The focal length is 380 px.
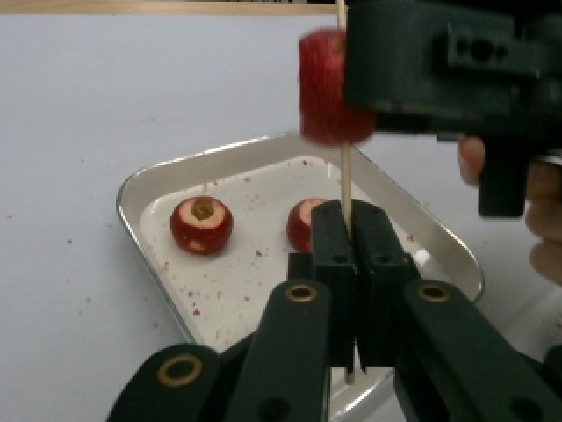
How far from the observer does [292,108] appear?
0.310m

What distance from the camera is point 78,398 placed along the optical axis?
13.9 centimetres

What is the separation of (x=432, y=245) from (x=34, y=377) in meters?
0.195

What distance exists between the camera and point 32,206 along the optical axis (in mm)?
195

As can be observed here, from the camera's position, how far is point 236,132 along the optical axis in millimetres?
271

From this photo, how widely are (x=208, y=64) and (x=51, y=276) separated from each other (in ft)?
0.761

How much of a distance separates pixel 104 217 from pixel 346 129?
15.1 centimetres

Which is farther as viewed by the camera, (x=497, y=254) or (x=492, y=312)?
(x=497, y=254)

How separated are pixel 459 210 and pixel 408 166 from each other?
5.1cm

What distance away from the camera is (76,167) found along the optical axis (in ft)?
0.718

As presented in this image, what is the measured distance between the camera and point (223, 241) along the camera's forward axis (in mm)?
186

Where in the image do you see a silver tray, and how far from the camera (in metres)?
(199, 167), 0.218 metres

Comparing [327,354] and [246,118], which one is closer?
[327,354]

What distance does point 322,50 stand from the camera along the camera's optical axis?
88 millimetres

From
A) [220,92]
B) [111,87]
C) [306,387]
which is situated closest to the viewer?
[306,387]

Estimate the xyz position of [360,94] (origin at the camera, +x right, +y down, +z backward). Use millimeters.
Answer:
(18, -26, -83)

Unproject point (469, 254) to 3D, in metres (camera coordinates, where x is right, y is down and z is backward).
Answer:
(0.103, 0.023, -0.200)

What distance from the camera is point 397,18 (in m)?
0.078
